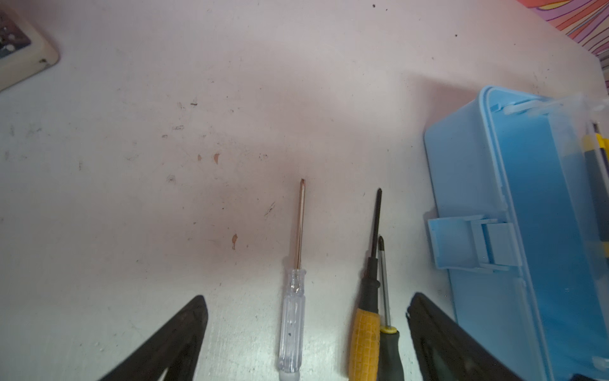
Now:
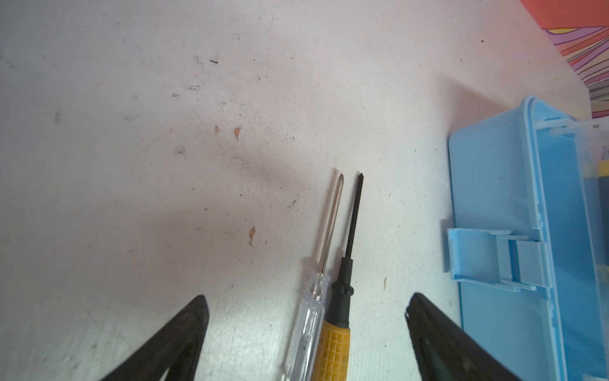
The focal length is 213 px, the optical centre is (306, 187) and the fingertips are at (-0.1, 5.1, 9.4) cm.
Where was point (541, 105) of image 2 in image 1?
[501, 93]
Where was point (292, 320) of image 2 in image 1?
[277, 311]
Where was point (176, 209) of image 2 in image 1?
[170, 225]
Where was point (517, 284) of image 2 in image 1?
[493, 265]
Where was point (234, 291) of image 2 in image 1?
[222, 288]
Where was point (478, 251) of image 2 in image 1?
[457, 238]
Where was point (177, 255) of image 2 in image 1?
[173, 262]
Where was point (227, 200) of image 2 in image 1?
[212, 214]
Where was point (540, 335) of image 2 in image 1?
[517, 313]
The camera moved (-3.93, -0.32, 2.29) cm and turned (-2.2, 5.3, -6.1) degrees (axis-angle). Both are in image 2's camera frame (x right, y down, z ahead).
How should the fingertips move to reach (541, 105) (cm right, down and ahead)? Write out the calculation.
Match in image 1: (501, 93)
Lens distortion: small
With the camera's turn undone = (501, 93) rotated by (2.2, -5.3, 6.1) degrees = (479, 110)
Parallax in x = 479 − 541 = -62 px
Pixels from centre = 479 − 306 = 173 px
Depth = (focal length × move right − pixels from centre × move ahead) ÷ parallax = (213 × (-3.93) − 173 × 2.29) ÷ (-62) = (-837.09 − 396.17) ÷ (-62) = -1233.26 ÷ (-62) = 19.9 cm
Right of the camera ≈ 22.1 cm
Down from the camera ≈ -7.1 cm
From the fingertips = (right, down, depth) − fingertips = (22.1, -7.1, 19.9) − (-0.1, 5.1, 9.4) = (22.2, -12.2, 10.5) cm
Between the fingers? no
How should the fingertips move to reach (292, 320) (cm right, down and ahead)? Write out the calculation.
Match in image 1: (277, 311)
Lens distortion: small
With the camera's turn undone = (277, 311) rotated by (2.2, -5.3, 6.1) degrees = (245, 298)
Parallax in x = 245 − 292 = -47 px
Pixels from centre = 245 − 306 = -61 px
Depth = (focal length × move right − pixels from centre × move ahead) ÷ parallax = (213 × (-3.93) − (-61) × 2.29) ÷ (-47) = (-837.09 − (-139.69)) ÷ (-47) = -697.4 ÷ (-47) = 14.8 cm
Right of the camera ≈ -1.0 cm
Down from the camera ≈ 8.6 cm
From the fingertips = (right, down, depth) − fingertips = (-1.0, 8.6, 14.8) − (-0.1, 5.1, 9.4) = (-0.9, 3.5, 5.4) cm
Between the fingers? no
